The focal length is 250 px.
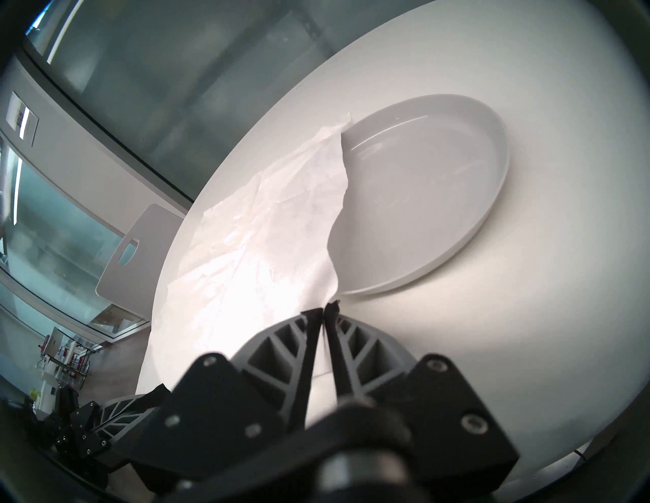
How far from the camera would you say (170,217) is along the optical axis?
39.69 inches

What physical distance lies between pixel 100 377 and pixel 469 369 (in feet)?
14.333

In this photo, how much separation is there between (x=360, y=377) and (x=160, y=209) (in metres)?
1.156

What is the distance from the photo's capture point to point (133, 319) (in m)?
2.549

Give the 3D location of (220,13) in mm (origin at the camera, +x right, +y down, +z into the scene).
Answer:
(-324, -741, 647)

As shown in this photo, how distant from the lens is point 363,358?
0.272 ft

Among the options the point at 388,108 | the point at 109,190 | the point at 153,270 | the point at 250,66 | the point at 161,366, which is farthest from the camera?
the point at 109,190

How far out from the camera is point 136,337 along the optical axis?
2.528 meters

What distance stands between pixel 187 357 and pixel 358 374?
0.208 meters

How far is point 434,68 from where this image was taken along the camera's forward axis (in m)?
0.253

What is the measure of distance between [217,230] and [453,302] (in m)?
0.332

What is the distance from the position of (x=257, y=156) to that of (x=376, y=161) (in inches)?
12.92

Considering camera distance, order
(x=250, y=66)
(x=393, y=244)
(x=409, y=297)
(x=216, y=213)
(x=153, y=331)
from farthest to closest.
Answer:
(x=250, y=66)
(x=216, y=213)
(x=153, y=331)
(x=393, y=244)
(x=409, y=297)

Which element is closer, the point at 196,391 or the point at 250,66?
the point at 196,391

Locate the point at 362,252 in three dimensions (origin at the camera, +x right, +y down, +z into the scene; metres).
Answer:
(0.027, 0.005, 0.162)

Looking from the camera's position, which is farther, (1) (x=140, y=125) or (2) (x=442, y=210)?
(1) (x=140, y=125)

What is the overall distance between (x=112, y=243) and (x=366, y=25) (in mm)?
1956

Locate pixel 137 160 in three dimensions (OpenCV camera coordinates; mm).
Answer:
(-836, -386, 1015)

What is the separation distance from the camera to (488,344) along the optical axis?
9.2 cm

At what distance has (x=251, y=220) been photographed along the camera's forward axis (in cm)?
30.1

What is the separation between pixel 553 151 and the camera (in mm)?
116

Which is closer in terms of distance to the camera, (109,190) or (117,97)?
(117,97)

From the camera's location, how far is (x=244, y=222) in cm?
31.2
